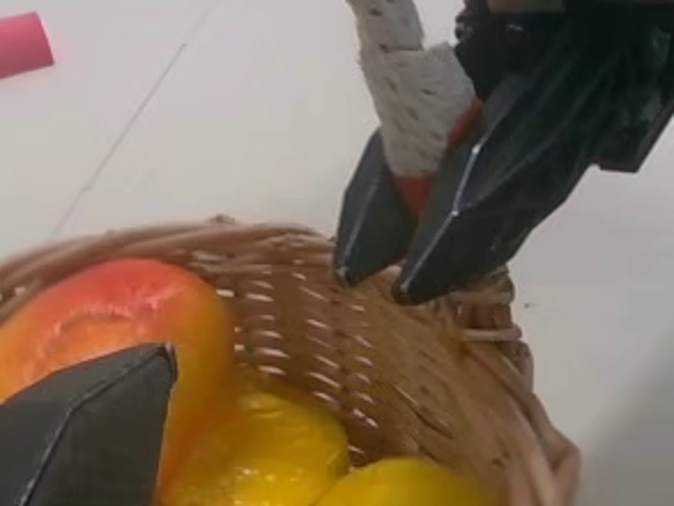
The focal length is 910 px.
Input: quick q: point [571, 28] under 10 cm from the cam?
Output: No
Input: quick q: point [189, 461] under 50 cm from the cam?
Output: Yes
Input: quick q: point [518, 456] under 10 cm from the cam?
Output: No
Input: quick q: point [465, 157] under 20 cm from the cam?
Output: Yes
